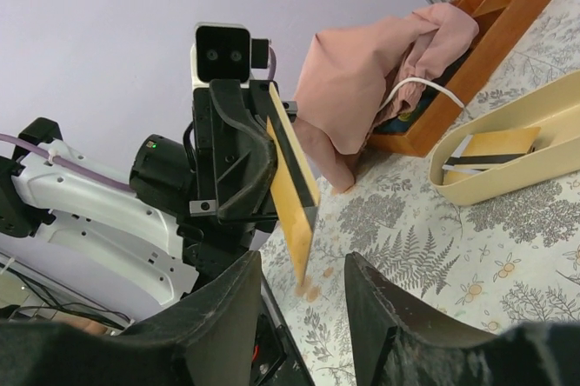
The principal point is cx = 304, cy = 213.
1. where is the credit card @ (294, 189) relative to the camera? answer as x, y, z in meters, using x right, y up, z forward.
[-0.005, 0.011, 0.167]
